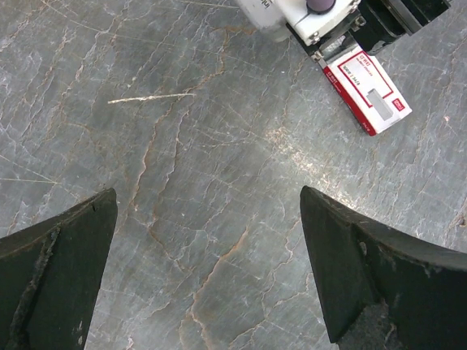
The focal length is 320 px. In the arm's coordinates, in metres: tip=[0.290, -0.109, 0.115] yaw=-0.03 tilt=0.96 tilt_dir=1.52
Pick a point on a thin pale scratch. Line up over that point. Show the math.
Thin pale scratch: at (168, 96)
Going straight down, the gripper lands at: (203, 192)
Error right in the image ~ -0.029 m
Error up in the image ~ 0.077 m
Image right, in the arm's axes = (cos(yaw), sin(yaw)) = (cos(-0.03), sin(-0.03)) = (1.000, -0.030)
Image up, in the arm's axes = (-sin(yaw), cos(yaw)) = (0.030, 1.000)
Move = error right * image right + error up * image up = -0.029 * (1.000, -0.030) + 0.077 * (0.030, 1.000) = (-0.027, 0.078) m
New position = tip + move = (0.290, -0.109) + (-0.027, 0.078) = (0.263, -0.031) m
Length of the move = sqrt((-0.027)**2 + 0.078**2) = 0.083 m
Already lined up (within 0.02 m)? 0.083 >= 0.02, so no
